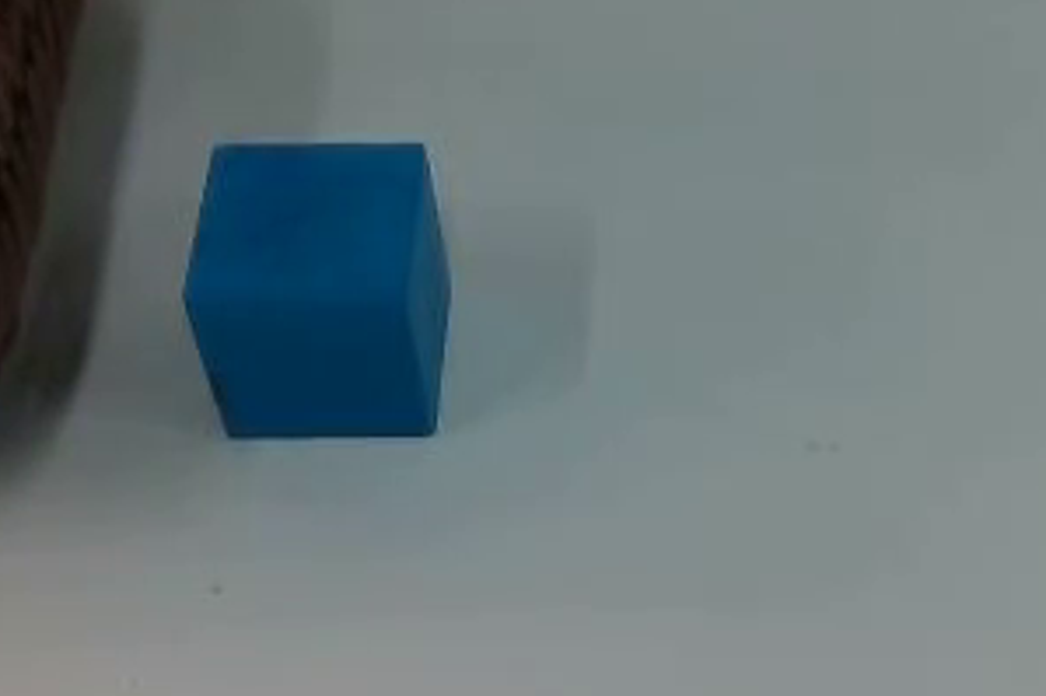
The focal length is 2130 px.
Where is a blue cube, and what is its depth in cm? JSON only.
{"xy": [320, 260], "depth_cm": 46.8}
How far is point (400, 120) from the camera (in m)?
0.571
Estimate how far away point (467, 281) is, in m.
0.532
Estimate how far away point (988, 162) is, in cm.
55.8
